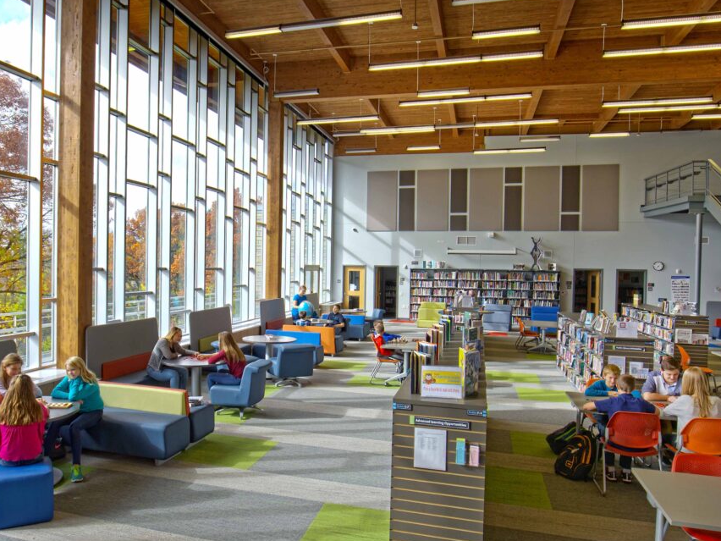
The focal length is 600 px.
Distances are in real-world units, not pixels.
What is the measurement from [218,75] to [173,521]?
1003cm

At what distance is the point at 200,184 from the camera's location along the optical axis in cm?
1151

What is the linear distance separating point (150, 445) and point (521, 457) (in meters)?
4.00

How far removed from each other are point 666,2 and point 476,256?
11110mm

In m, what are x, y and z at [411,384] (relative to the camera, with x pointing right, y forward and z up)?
(0.36, 4.40, -0.83)

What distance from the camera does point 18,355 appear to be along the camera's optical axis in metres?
6.19

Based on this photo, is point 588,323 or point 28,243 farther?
point 588,323

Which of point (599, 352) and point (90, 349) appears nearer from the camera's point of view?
point (90, 349)

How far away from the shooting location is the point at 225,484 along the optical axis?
556 cm

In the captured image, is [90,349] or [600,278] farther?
[600,278]

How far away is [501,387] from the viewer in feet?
35.2

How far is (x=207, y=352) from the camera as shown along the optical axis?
10.2 m

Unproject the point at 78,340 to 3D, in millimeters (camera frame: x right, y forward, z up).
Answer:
(-3636, 7434, -903)

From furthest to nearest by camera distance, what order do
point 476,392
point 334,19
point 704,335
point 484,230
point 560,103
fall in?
point 484,230, point 560,103, point 704,335, point 334,19, point 476,392

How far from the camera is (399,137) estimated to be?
22085mm

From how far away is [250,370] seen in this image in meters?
8.05

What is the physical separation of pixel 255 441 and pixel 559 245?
16120 millimetres

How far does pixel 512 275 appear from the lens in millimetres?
20851

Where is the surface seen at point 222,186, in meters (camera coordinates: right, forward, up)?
(-2.93, 12.46, 1.77)

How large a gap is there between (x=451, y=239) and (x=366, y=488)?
16330mm

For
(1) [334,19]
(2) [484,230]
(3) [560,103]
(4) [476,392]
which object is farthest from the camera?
(2) [484,230]

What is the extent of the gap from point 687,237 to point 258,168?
1404 centimetres

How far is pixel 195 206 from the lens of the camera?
1125 cm
